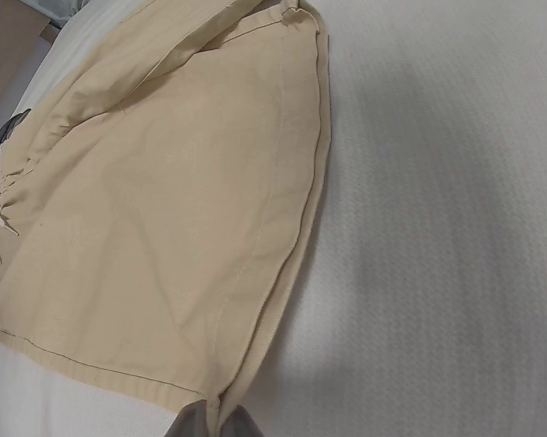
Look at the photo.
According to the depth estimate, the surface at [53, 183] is 218 millimeters from the camera.
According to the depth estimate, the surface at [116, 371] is 119 millimeters from the camera.
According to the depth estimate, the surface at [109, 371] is 121 millimeters from the camera.
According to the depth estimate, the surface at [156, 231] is 142 millimeters from the camera.
